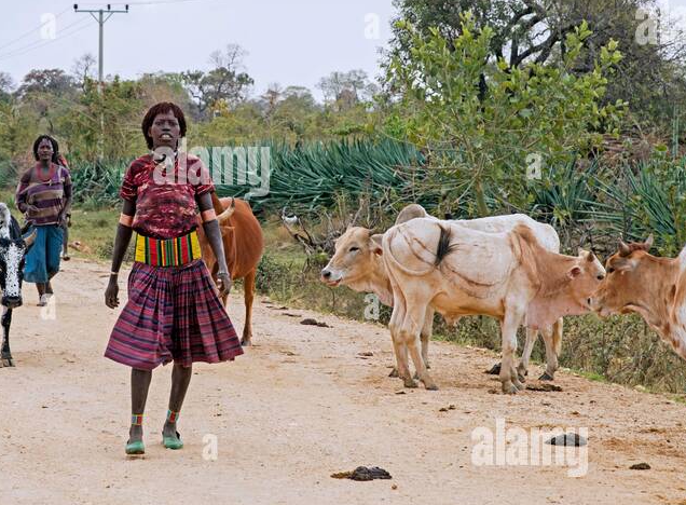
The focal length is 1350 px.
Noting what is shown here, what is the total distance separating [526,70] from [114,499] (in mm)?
12277

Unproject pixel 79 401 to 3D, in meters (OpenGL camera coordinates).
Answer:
(-1.99, -1.13, -10.09)

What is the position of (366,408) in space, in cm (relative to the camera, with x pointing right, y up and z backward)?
(17, -116, -1014)

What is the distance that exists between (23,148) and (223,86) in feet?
87.9

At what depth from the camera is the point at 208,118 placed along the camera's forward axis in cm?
7124

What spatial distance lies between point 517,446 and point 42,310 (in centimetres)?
863

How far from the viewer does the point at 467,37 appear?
17.1 m

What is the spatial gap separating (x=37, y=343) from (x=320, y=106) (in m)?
50.4

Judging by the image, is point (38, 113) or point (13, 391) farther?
point (38, 113)

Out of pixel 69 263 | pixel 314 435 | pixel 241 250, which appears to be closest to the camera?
pixel 314 435

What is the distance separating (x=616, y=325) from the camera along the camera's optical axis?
1505cm

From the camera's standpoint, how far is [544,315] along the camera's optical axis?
11.3 meters

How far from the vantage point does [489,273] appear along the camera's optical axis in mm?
11049

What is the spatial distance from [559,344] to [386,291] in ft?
5.44

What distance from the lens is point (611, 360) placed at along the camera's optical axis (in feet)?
43.3

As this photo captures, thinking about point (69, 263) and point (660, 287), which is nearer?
point (660, 287)

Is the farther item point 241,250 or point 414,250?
point 241,250

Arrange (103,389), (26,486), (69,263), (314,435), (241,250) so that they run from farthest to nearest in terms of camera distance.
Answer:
1. (69,263)
2. (241,250)
3. (103,389)
4. (314,435)
5. (26,486)

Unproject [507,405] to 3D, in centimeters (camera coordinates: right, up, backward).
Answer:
(124, -116, -1049)

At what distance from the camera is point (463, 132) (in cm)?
1756

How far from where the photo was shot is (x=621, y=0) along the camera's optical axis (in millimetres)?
39157

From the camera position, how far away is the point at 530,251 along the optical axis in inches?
441

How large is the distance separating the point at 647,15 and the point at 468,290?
96.1 feet
